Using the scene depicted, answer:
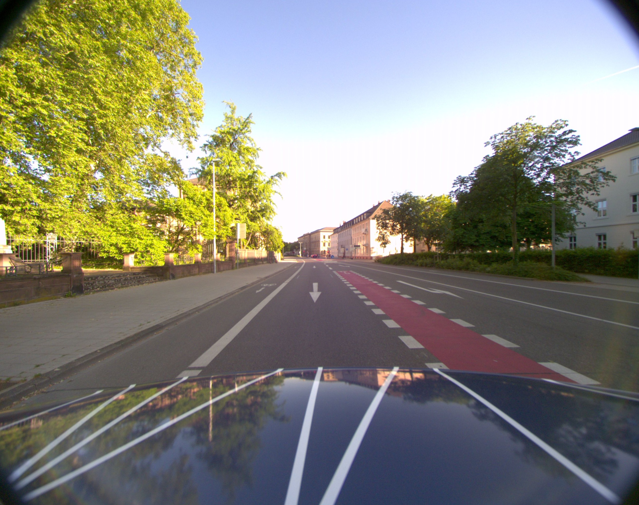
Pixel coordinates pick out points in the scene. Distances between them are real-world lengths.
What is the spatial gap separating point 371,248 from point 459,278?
46197mm

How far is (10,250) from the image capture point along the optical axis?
10.6m

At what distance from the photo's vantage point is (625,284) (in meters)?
11.8

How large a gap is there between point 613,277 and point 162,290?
25.4 metres

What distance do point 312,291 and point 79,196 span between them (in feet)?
112

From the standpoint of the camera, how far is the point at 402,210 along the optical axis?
30370 millimetres

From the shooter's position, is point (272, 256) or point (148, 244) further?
point (272, 256)

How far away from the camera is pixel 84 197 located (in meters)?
24.9

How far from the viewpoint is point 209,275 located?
1619cm

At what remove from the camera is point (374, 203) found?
7289 centimetres

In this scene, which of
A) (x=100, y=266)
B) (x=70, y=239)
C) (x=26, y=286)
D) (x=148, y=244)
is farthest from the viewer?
(x=70, y=239)

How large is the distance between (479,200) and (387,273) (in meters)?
8.12

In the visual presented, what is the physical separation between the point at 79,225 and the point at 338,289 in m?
28.6

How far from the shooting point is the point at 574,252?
16.0 metres

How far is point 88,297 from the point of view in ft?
26.0

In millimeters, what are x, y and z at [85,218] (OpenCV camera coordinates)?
(-25172, -3900, 23978)

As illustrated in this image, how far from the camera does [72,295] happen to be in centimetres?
747

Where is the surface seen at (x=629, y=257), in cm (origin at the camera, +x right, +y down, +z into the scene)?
(1823, 15, 1326)

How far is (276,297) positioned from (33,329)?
232 inches

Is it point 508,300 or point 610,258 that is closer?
point 508,300

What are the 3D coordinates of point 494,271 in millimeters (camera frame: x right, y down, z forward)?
(12374, 1148, 15956)

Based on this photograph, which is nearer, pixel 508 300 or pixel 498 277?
pixel 508 300

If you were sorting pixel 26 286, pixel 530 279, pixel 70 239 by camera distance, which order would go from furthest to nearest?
pixel 70 239
pixel 530 279
pixel 26 286
